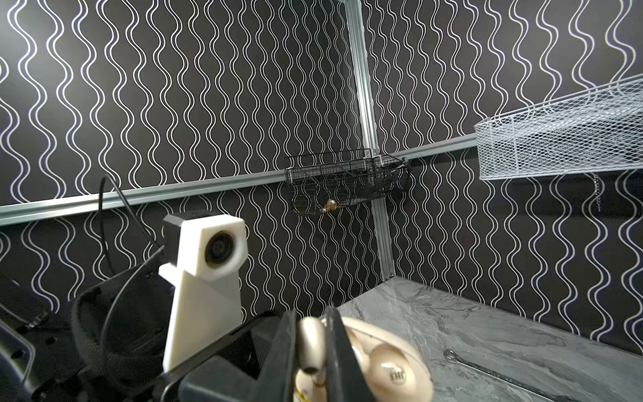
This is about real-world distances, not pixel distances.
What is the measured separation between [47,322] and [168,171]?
1.272 ft

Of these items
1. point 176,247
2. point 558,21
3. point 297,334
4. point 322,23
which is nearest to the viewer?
point 297,334

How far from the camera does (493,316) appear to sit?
1.704ft

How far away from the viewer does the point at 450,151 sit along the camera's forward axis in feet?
2.04

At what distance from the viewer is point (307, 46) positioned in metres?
0.72

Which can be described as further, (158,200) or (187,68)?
(187,68)

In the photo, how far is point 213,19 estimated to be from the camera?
567 millimetres

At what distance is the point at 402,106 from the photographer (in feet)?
2.39

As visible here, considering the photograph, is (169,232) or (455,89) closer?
(169,232)

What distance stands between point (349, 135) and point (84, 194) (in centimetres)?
71.2

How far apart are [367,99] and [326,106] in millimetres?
177

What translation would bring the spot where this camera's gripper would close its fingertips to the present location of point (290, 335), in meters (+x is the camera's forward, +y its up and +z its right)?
(-0.020, 0.007, -0.006)

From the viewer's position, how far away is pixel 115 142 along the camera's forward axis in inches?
18.43

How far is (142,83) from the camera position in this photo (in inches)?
19.35

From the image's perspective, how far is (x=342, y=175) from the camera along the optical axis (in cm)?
77.0

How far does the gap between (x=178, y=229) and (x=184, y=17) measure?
2.024ft

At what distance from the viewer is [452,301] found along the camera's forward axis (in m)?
0.60

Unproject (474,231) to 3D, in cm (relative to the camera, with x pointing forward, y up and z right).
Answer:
(60.1, -9.1, 44.1)

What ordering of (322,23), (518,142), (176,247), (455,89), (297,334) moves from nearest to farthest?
(297,334), (176,247), (518,142), (455,89), (322,23)

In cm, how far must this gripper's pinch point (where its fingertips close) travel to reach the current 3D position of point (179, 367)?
8.7

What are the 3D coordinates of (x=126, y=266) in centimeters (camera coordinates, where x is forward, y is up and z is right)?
(47.3, -14.0, -38.7)

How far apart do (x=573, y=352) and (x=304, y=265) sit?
57.0cm

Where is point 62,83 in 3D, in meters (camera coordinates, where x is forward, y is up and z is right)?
(0.429, 0.200, -0.473)

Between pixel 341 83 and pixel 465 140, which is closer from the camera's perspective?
pixel 465 140

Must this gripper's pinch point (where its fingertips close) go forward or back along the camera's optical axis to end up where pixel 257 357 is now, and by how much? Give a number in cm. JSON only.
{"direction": "forward", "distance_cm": 4.3}

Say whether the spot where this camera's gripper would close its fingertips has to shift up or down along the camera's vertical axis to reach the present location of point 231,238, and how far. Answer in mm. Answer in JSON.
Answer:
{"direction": "up", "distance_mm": 26}

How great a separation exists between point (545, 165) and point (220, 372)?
0.52 meters
